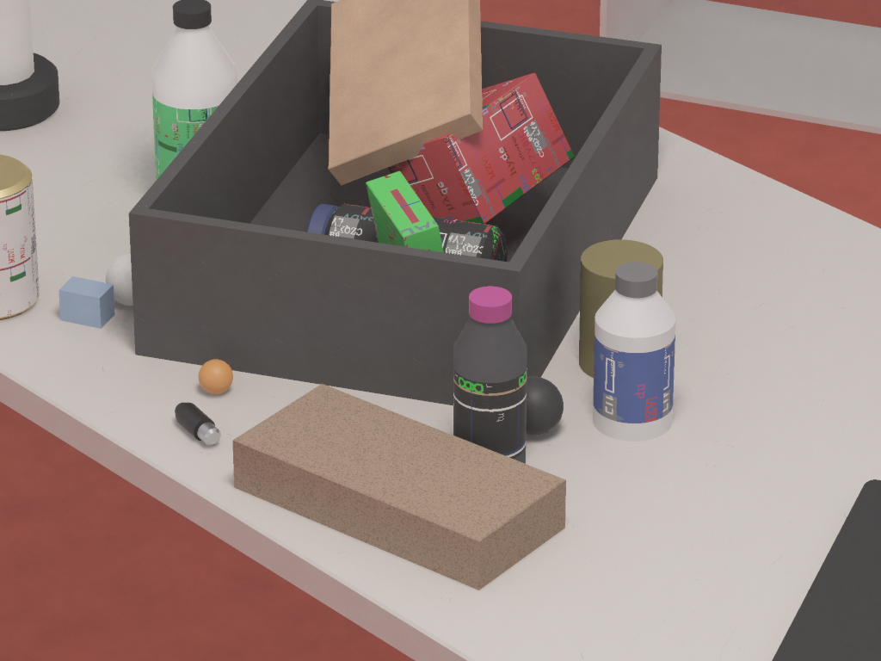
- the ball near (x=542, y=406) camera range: 2.71 m.
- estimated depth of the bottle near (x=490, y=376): 2.64 m.
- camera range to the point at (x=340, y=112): 2.94 m.
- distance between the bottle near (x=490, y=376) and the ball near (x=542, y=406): 0.08 m.
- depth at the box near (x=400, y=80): 2.92 m.
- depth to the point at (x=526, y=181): 2.93 m.
